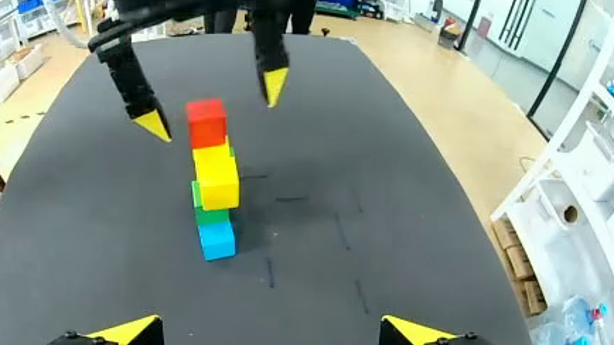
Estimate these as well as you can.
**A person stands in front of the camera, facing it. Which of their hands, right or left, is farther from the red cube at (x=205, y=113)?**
left

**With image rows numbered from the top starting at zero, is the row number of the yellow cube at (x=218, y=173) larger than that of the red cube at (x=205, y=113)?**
yes

